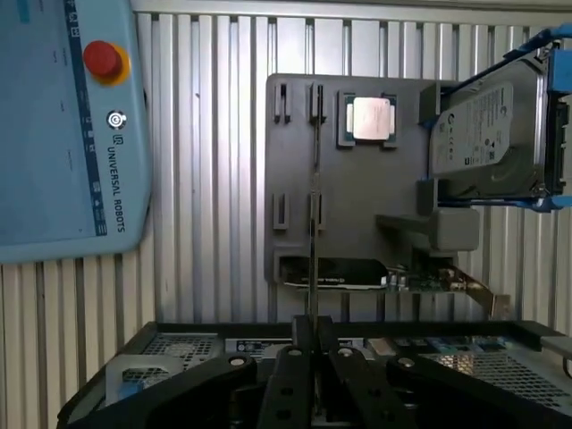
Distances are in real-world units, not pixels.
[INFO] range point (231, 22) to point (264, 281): 0.274 m.
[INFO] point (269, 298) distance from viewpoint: 0.374 m.
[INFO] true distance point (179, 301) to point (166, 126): 0.182 m.
